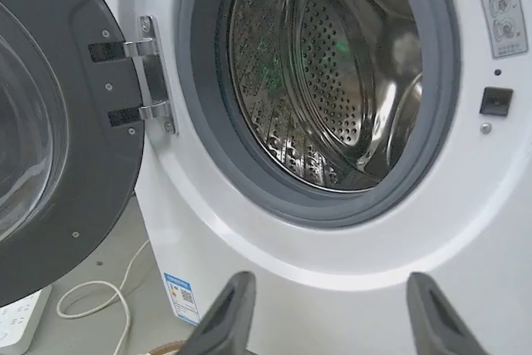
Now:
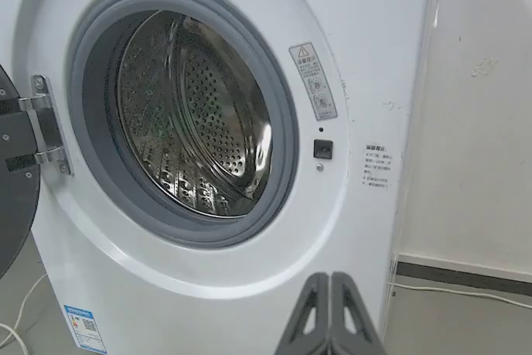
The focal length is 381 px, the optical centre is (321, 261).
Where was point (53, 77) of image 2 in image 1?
[161, 19]
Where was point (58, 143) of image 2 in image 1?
[164, 97]
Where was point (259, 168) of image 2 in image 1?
[375, 137]
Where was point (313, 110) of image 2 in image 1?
[490, 43]
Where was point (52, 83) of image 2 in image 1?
[160, 26]
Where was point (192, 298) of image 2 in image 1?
[294, 283]
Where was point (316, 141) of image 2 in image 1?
[487, 90]
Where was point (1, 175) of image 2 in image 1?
[103, 130]
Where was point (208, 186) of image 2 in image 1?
[316, 156]
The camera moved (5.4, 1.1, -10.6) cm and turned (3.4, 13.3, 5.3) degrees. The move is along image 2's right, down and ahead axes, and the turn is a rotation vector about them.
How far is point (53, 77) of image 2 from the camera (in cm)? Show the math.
In image 1: (161, 19)
Lens distortion: too large to triangulate
Estimated depth ~ 50.6 cm
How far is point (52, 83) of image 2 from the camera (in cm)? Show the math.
In image 1: (160, 26)
Lens distortion: too large to triangulate
Estimated depth ~ 51.1 cm
